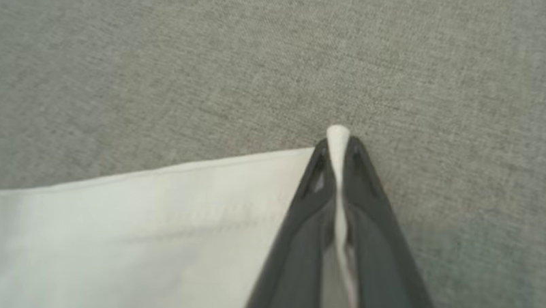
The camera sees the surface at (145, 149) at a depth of 11 centimeters.
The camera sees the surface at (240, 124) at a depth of 10 centimeters.
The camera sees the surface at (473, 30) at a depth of 10 centimeters.
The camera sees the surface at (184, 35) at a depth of 12 centimeters.
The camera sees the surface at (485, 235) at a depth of 8 centimeters.
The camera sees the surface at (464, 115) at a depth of 9 centimeters.
